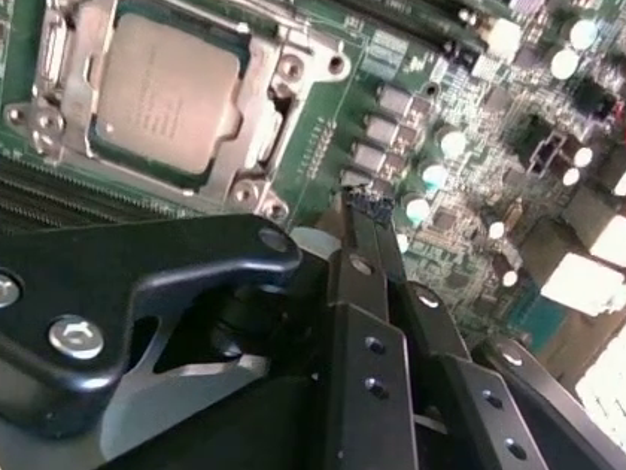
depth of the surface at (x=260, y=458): 2.8 in
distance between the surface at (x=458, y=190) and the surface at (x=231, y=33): 3.7 in
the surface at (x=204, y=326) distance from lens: 4.2 in
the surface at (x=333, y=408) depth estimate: 3.0 in
